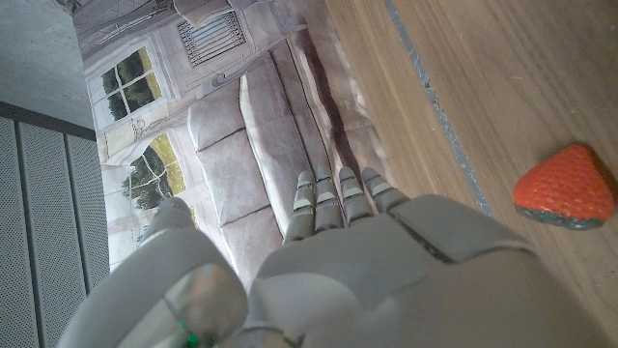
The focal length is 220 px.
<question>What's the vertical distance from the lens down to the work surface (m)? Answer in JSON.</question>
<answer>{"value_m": 0.162}</answer>
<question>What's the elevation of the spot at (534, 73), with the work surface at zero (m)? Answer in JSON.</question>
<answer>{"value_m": 0.000}</answer>
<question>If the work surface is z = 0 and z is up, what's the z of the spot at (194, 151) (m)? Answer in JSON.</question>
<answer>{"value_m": 0.448}</answer>
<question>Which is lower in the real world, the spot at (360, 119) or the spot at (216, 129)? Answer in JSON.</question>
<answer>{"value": "spot at (360, 119)"}</answer>
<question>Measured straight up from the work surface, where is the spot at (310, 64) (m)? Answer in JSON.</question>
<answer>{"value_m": 0.100}</answer>
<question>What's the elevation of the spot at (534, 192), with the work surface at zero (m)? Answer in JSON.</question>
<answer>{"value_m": 0.034}</answer>
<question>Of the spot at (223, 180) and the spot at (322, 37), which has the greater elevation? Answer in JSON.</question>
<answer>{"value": "spot at (223, 180)"}</answer>
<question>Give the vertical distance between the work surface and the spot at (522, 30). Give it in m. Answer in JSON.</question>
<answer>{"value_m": 0.000}</answer>
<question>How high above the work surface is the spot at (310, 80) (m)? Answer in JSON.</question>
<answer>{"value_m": 0.114}</answer>
